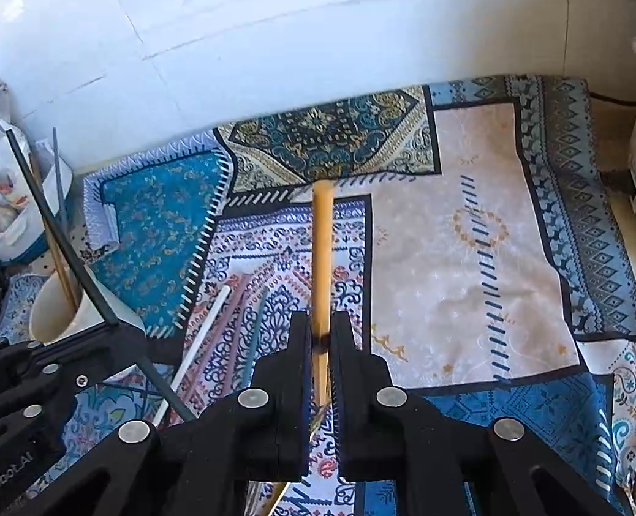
the point at (138, 40) camera depth (cm) = 32.9
the point at (510, 14) range from camera (cm) = 26.3
the point at (508, 273)-to-point at (231, 262) depth gap (cm) = 8.9
